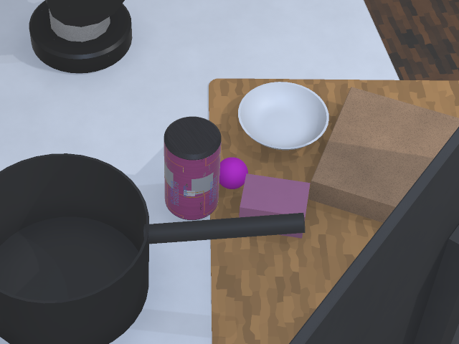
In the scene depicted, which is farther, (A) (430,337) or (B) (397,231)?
(A) (430,337)

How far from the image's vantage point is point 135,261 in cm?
112.0

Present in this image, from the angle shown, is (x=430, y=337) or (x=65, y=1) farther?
(x=65, y=1)

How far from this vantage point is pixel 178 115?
140.9 centimetres

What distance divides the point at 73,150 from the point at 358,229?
0.375 metres

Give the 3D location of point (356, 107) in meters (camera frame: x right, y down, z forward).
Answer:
(0.163, -0.083, 1.374)

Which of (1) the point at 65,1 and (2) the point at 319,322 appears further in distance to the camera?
(1) the point at 65,1

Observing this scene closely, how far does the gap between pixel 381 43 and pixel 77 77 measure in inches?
16.86

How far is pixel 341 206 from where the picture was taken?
4.298 ft

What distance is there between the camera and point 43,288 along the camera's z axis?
122.5 centimetres

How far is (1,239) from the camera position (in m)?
1.255

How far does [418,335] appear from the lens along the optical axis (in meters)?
1.072

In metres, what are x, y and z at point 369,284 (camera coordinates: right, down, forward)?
(0.099, 0.079, 0.750)

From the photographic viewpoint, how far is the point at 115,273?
1.242 meters

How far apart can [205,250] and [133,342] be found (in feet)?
0.493

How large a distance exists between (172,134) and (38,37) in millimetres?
324

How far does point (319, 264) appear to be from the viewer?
1.263 metres

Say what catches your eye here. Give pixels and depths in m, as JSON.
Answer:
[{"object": "block", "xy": [273, 197], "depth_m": 1.270}, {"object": "pot", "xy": [86, 247], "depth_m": 1.263}]
